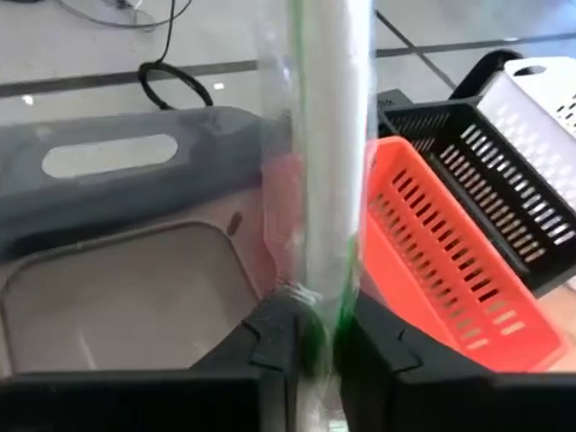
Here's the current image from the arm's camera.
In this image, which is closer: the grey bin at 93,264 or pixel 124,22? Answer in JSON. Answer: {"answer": "grey bin at 93,264"}
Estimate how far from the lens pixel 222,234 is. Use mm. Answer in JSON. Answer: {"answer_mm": 234}
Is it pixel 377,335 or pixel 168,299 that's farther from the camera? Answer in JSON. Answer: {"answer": "pixel 168,299"}
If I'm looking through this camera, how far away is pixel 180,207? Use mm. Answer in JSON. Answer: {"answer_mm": 226}
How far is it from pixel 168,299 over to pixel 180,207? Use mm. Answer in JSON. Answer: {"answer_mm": 55}
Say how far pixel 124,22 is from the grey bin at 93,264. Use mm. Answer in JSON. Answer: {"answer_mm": 1876}
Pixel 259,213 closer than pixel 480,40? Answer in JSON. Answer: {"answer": true}
